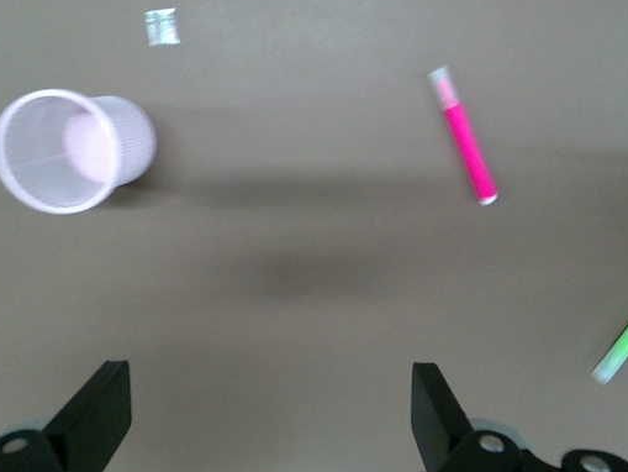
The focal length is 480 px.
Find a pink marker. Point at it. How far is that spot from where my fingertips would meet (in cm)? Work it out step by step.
Where the fingertips would meet: pixel (272, 372), depth ≈ 16.4 cm
Pink marker: pixel (453, 109), depth ≈ 42.4 cm
Ahead = object depth − fingertip depth = 42.4 − 16.4 = 26.0 cm
Right of the fingertips ≈ 14.4 cm
Down from the fingertips ≈ -13.5 cm
Total distance = √(ahead² + right² + down²) = √(26.0² + 14.4² + (-13.5)²) = 32.6 cm
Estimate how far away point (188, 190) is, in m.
0.447
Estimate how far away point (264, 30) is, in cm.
41.3
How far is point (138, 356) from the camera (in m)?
0.486
